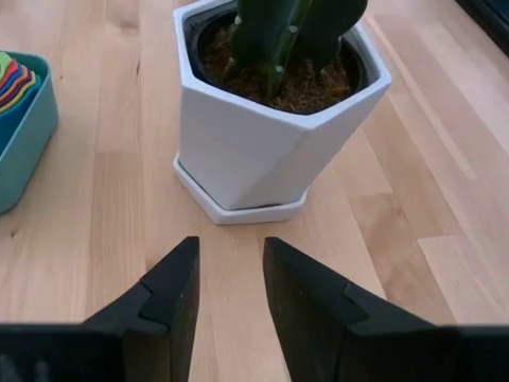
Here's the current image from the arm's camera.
> How far left or right, up or down, and forward or back must the fingertips move to reach the cactus at (279, 24)?
30 mm right; 74 mm up; 106 mm forward.
